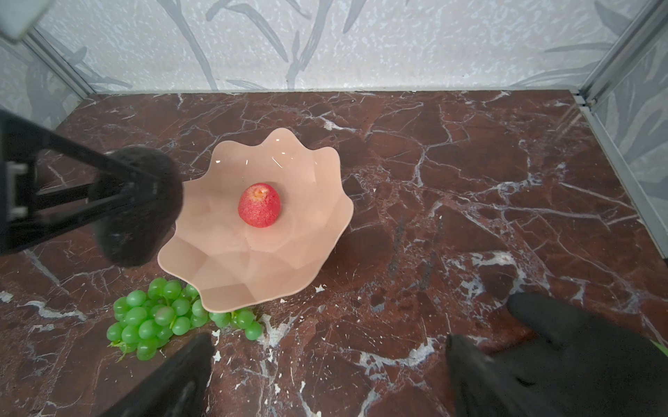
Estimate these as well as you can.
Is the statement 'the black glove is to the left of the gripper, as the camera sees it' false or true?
false
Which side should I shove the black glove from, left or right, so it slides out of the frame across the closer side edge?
left
